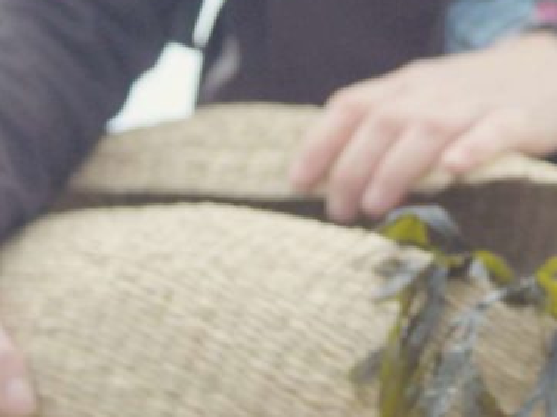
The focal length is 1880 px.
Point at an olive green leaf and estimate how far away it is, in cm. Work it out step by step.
Position in the image: (422, 228)
Endpoints: (385, 220), (460, 234)
Size in pixels = √((460 - 385)² + (234 - 220)²) = 76 px
True size ≈ 4.0 cm
Distance from the camera = focal length × true size / size in pixels = 1880 × 4.0 / 76 = 98.9 cm
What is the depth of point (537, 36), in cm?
114.7
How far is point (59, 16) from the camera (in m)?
1.29
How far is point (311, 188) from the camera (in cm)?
113.3
